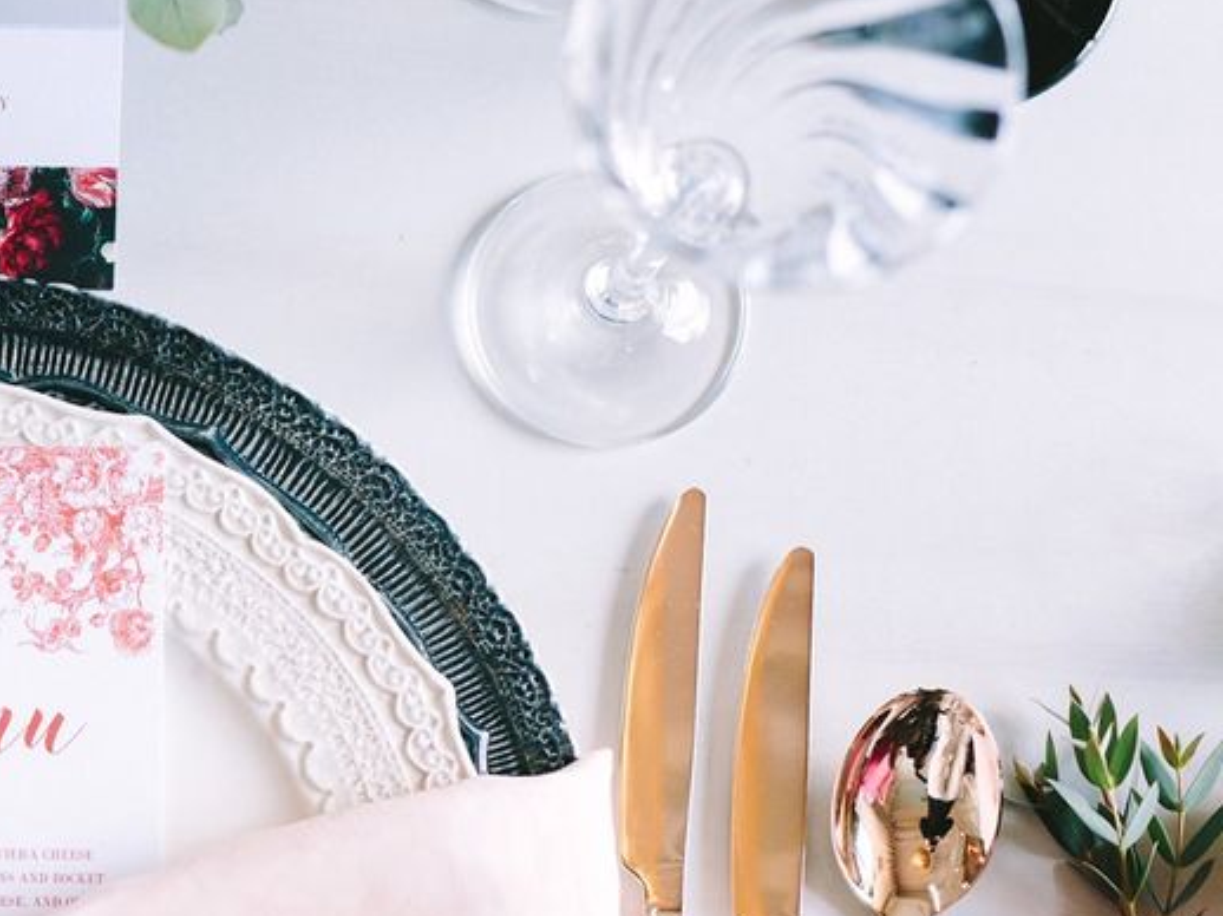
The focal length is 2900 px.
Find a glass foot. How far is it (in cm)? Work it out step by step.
Position in the image: (591, 317)
Opposite edges: (471, 241), (714, 397)
Apparent size = sqrt((714 - 471)^2 + (397 - 241)^2) = 289 px
Actual size: about 7.0 cm
Distance from the camera = focal length * actual size / apparent size = 2900 * 7.0 / 289 = 70.2 cm
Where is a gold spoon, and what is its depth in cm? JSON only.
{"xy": [912, 881], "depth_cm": 69.1}
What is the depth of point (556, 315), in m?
0.70
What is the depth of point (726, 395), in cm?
70.6
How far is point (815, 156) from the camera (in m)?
0.62
